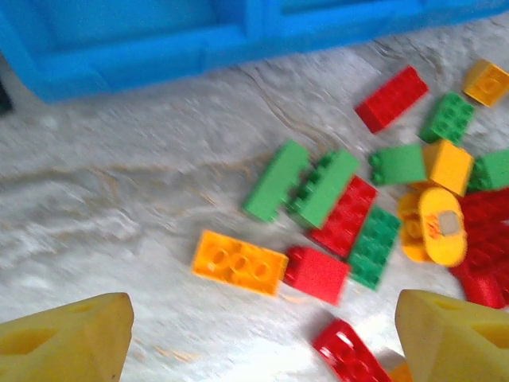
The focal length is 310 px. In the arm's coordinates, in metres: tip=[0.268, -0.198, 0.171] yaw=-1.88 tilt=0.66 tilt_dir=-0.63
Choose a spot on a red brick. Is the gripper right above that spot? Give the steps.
Red brick: pixel (316, 274)
Going straight down, the gripper lands at: (217, 272)
Gap right in the picture ~ 0.070 m
Gap up in the picture ~ -0.002 m
Picture right, in the arm's axes = (cos(yaw), sin(yaw)) = (cos(-1.88), sin(-1.88)) = (-0.304, -0.953)
Picture up, in the arm's axes = (-sin(yaw), cos(yaw)) = (0.953, -0.304)
Move = gap right * picture right + gap up * picture up = 0.070 * (-0.304, -0.953) + (-0.002) * (0.953, -0.304) = (-0.023, -0.066) m
Goal = tip + move = (0.268, -0.198) + (-0.023, -0.066) = (0.245, -0.264) m
Distance to move = sqrt((-0.023)**2 + (-0.066)**2) = 0.070 m
Lined up (within 0.02 m)? 0.070 >= 0.02, so no
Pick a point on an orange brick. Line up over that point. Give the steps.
Orange brick: pixel (238, 263)
Going straight down, the gripper lands at: (217, 272)
Gap right in the picture ~ 0.014 m
Gap up in the picture ~ 0.006 m
Picture right, in the arm's axes = (cos(yaw), sin(yaw)) = (cos(-1.88), sin(-1.88)) = (-0.304, -0.953)
Picture up, in the arm's axes = (-sin(yaw), cos(yaw)) = (0.953, -0.304)
Move = gap right * picture right + gap up * picture up = 0.014 * (-0.304, -0.953) + 0.006 * (0.953, -0.304) = (0.001, -0.015) m
Goal = tip + move = (0.268, -0.198) + (0.001, -0.015) = (0.269, -0.213) m
Distance to move = sqrt(0.001**2 + (-0.015)**2) = 0.015 m
Lined up already (within 0.02 m)? 0.015 < 0.02, so yes
